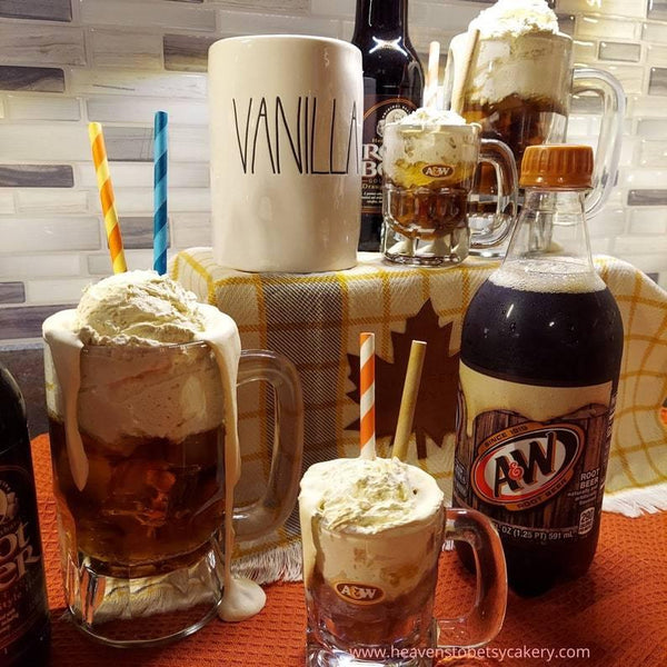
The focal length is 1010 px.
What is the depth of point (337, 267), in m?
0.571
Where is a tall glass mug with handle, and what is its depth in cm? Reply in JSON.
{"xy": [157, 476], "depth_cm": 46.0}
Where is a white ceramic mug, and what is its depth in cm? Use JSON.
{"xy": [285, 152], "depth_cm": 53.4}
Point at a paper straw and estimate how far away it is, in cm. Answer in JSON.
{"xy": [160, 193], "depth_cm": 48.3}
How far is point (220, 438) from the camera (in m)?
0.483
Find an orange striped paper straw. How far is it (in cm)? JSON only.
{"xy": [107, 197], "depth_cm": 48.4}
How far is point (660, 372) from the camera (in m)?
0.651
